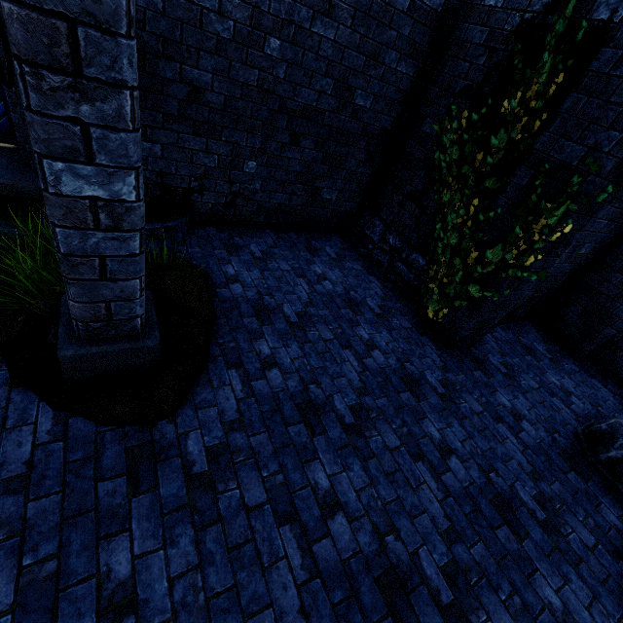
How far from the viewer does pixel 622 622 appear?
2.62 meters

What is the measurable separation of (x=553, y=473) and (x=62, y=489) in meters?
4.76

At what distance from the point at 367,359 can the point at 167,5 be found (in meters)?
4.54

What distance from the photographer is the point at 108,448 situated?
2.39m

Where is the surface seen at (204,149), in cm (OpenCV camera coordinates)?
(-151, -230, 442)

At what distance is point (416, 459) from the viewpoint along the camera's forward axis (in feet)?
10.4

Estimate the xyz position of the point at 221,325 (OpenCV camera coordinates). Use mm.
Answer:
(-1063, 167, 3676)

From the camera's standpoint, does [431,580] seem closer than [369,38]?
Yes

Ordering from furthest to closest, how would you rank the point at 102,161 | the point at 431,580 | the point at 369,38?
the point at 369,38 → the point at 431,580 → the point at 102,161

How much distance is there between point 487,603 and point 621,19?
547 cm

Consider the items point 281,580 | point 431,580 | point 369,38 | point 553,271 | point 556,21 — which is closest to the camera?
point 281,580

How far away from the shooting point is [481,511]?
117 inches

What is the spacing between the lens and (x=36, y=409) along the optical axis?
95.8 inches

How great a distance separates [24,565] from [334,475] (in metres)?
2.11

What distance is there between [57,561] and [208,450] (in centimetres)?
105

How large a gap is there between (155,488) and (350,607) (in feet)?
5.27

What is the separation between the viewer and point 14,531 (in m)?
1.91

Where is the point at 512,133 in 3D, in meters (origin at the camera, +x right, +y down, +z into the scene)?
(2.51, -2.21, 3.88)

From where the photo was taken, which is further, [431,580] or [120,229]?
[431,580]

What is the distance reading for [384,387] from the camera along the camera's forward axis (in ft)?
12.3

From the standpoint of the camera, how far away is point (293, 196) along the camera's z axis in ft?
18.2

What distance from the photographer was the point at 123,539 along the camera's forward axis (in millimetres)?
2033

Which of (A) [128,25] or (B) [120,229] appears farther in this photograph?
(B) [120,229]
